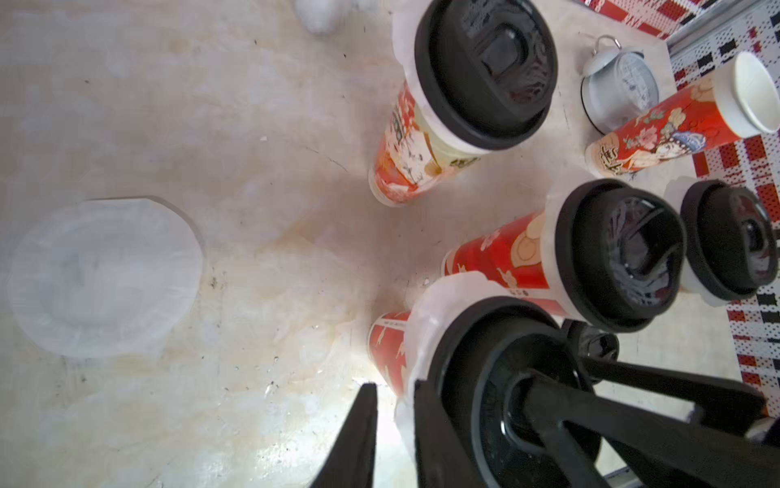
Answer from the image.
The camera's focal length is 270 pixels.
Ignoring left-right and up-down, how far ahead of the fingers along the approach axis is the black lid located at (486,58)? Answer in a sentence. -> Counting only the direction the gripper points, the black lid located at (486,58) is ahead of the jaw tips by 4.1in.
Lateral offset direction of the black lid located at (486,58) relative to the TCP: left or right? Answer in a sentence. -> The black lid located at (486,58) is positioned to the gripper's right.
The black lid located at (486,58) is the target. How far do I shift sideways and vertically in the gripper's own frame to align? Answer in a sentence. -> The sideways and vertical offset from the gripper's axis to the black lid located at (486,58) is 1.9in to the right and 4.1in up.
